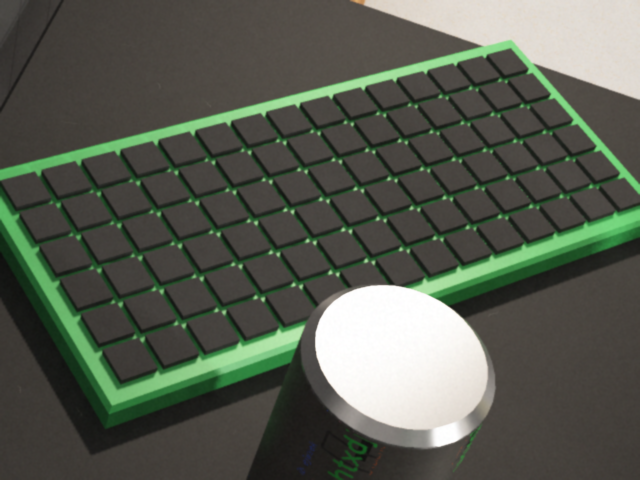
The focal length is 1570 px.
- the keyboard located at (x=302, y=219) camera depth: 27.0 inches
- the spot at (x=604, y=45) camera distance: 80.0 inches
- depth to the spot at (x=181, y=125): 28.0 inches
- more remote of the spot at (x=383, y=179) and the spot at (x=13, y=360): The spot at (x=383, y=179)
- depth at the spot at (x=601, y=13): 81.8 inches
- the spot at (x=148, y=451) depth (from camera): 23.9 inches
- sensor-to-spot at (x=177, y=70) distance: 29.7 inches
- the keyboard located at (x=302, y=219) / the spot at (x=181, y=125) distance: 2.9 inches
